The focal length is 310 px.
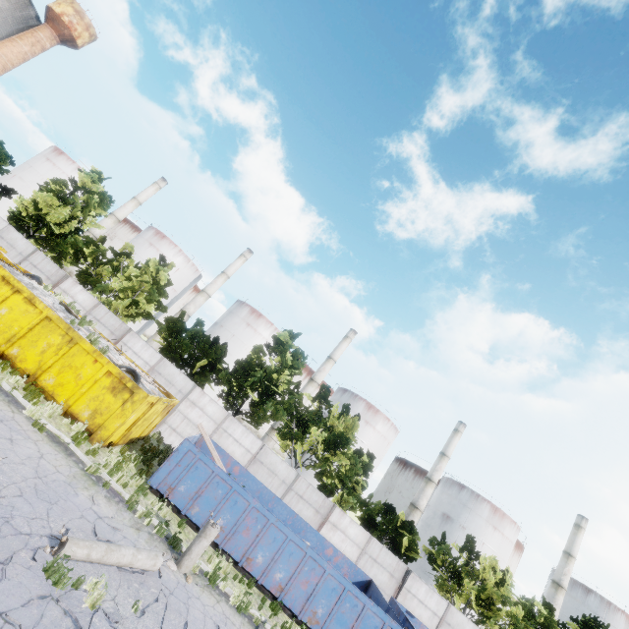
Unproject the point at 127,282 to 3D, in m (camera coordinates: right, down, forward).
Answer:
(-13.83, -2.36, 23.23)

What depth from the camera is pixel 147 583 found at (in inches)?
317

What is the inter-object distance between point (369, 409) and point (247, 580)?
41.1 m

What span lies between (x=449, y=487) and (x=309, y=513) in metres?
45.8

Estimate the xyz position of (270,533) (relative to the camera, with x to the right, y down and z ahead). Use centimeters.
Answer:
(-177, 885, 1273)

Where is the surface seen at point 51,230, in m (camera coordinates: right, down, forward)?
(-21.88, -6.99, 26.17)

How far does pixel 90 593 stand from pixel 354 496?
77.6 feet

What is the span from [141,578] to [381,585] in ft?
54.2

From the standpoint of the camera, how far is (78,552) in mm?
7004

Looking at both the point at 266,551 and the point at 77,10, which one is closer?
the point at 266,551

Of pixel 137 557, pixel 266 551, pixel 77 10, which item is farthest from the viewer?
pixel 77 10

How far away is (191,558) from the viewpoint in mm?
9750

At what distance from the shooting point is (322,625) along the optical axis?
475 inches

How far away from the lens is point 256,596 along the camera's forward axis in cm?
1167

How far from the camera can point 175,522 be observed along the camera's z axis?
1201 cm

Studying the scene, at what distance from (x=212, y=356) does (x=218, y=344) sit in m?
1.32

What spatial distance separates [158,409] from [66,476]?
240 inches

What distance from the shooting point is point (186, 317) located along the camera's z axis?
52250 millimetres

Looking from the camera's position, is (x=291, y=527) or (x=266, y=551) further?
(x=291, y=527)

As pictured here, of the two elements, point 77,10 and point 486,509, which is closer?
point 486,509

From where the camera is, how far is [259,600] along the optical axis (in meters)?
11.6

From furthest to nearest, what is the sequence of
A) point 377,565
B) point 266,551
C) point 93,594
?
point 377,565, point 266,551, point 93,594

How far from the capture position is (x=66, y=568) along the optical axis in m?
6.41
